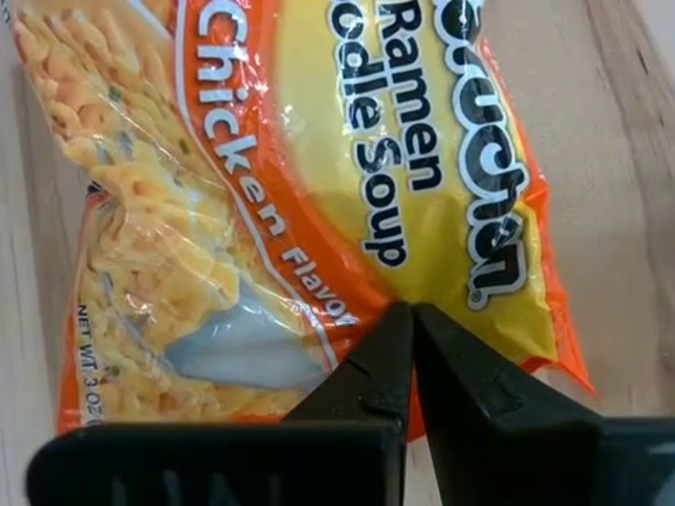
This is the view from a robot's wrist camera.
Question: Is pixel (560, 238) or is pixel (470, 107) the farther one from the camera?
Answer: Pixel (560, 238).

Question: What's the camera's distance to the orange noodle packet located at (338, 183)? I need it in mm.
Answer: 93 millimetres.

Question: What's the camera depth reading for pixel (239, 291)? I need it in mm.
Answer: 95 millimetres.

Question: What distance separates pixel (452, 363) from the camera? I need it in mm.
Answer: 74 millimetres.

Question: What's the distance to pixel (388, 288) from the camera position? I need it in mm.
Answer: 99 millimetres.

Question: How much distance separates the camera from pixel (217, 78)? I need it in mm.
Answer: 92 millimetres.

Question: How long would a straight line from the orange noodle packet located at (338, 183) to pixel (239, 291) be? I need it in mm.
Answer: 30 millimetres.

